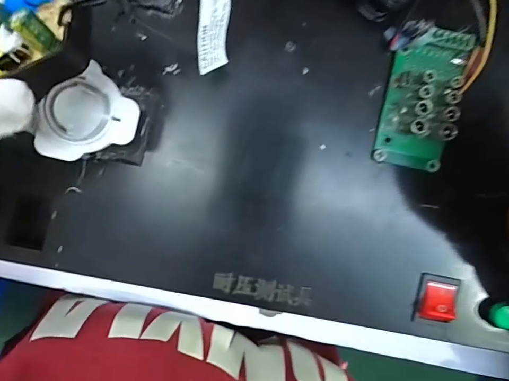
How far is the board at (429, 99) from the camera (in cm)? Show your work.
Opposite edges: (439, 27), (409, 167)
Real size ≈ 8.2 cm
Size in pixels = √((439 − 409)² + (167 − 27)²) = 143 px
Focal length ≈ 370 px
Distance = focal length × real size / size in pixels = 370 × 8.2 / 143 = 21.2 cm
